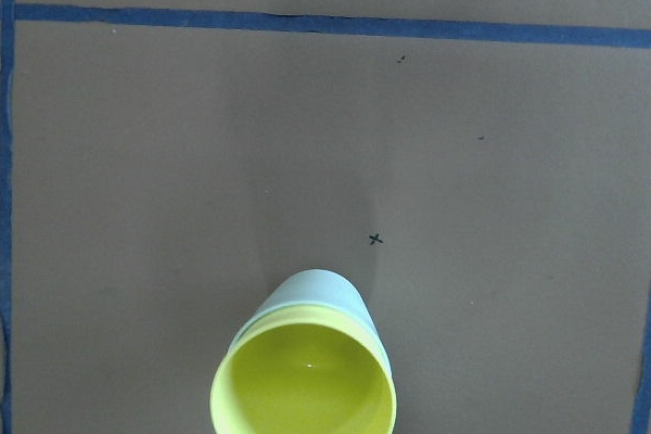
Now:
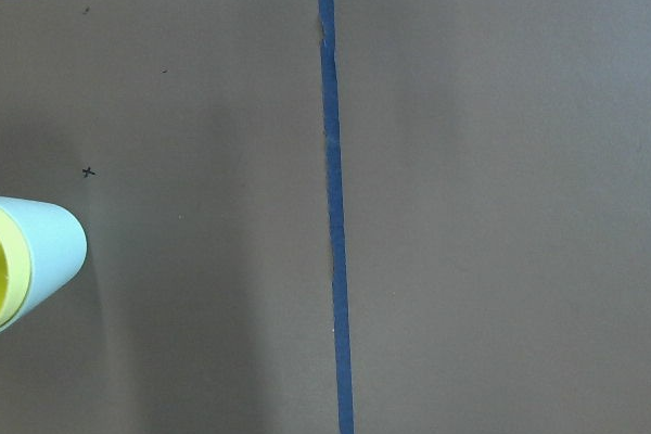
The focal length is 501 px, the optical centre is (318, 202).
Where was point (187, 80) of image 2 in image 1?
[506, 151]
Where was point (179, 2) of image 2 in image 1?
[512, 61]
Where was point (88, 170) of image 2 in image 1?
[376, 237]
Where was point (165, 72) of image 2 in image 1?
[482, 138]
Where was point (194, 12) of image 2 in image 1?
[528, 74]
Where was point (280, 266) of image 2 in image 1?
[577, 372]
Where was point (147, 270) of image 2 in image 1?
[424, 355]
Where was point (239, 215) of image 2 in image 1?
[540, 309]
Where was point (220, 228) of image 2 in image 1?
[516, 321]
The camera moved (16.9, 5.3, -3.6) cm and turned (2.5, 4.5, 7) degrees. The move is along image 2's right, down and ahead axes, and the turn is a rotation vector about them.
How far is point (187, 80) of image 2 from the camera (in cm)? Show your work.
Same point in image 1: (506, 151)
Lens distortion: small
Corrected for the turn = (506, 151) rotated by (-2.5, -4.5, -7) degrees = (456, 154)
Shift in x = 456 - 187 = 269 px
Pixels from centre = 456 - 318 = 138 px
Depth = (focal length × move right - pixels from centre × move ahead) / shift = (501 × 16.9 - 138 × (-3.6)) / 269 = (8466.9 - (-496.8)) / 269 = 8963.7 / 269 = 33.3 cm
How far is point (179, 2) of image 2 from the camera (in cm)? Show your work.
Same point in image 1: (512, 61)
Lens distortion: small
Corrected for the turn = (512, 61) rotated by (-2.5, -4.5, -7) degrees = (450, 68)
Shift in x = 450 - 179 = 271 px
Pixels from centre = 450 - 318 = 132 px
Depth = (focal length × move right - pixels from centre × move ahead) / shift = (501 × 16.9 - 132 × (-3.6)) / 271 = (8466.9 - (-475.2)) / 271 = 8942.1 / 271 = 33.0 cm
